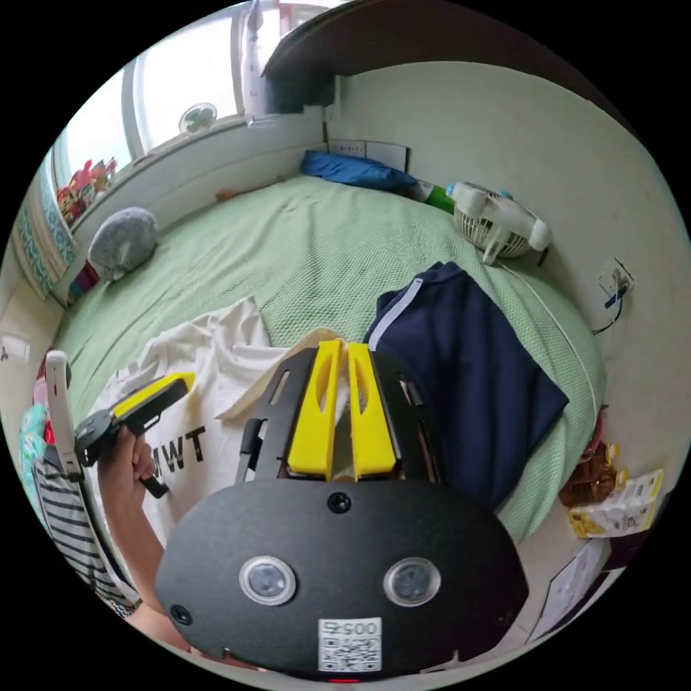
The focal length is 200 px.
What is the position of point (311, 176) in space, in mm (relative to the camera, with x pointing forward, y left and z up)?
(974, 226, 1080)

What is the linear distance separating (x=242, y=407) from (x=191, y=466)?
0.14 meters

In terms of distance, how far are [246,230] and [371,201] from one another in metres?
0.49

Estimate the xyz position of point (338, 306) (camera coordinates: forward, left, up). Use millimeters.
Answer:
(378, 17, 83)

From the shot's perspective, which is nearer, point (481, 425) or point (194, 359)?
point (481, 425)

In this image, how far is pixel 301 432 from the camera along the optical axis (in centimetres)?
6.9

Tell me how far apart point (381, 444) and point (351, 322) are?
29.5 centimetres

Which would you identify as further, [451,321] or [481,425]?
[451,321]

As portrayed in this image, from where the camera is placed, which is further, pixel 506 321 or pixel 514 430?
pixel 506 321

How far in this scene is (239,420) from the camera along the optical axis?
255mm

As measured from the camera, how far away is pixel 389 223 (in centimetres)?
54.2

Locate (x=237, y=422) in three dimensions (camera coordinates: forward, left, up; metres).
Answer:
(0.254, 0.159, -0.104)

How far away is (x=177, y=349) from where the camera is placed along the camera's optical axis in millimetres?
318

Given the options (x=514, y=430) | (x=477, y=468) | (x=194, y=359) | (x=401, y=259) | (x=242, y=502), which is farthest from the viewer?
(x=401, y=259)

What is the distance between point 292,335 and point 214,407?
0.17 metres

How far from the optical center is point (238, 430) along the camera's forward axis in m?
0.25

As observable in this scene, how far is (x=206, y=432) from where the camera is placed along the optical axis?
0.815ft

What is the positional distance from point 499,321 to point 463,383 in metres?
0.14

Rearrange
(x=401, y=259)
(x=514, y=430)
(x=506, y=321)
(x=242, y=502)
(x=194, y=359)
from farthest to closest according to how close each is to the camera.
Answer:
(x=401, y=259) → (x=194, y=359) → (x=506, y=321) → (x=514, y=430) → (x=242, y=502)

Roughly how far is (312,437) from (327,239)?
1.834ft

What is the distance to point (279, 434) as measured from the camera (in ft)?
0.22

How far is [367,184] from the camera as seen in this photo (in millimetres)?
746

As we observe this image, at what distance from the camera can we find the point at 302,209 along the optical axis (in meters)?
0.65
